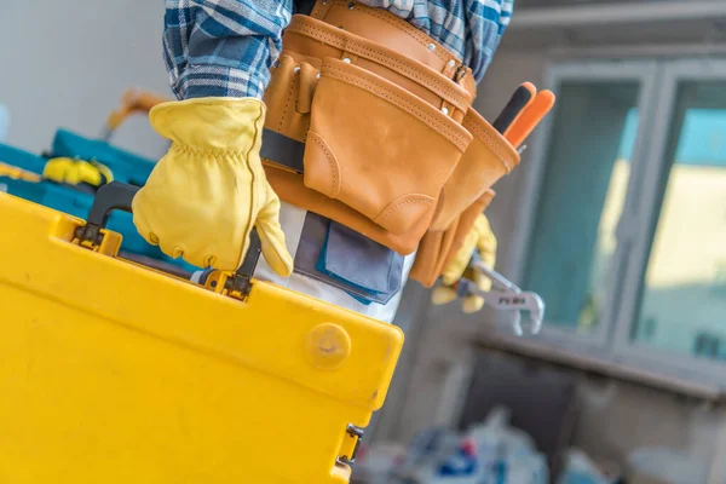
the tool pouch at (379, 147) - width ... 0.189 meters
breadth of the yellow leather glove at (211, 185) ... 0.133 meters
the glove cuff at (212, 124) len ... 0.114 meters
